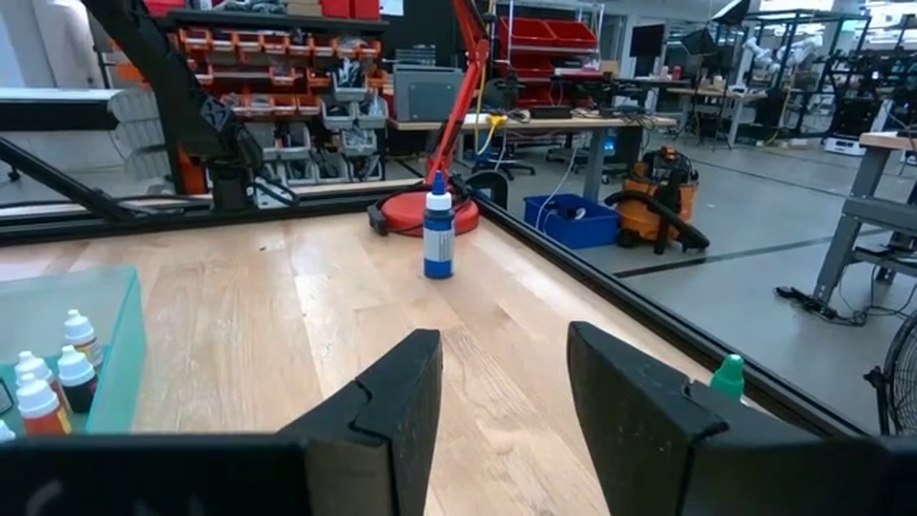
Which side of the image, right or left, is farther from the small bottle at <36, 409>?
right
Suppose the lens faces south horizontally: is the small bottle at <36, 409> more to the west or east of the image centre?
east
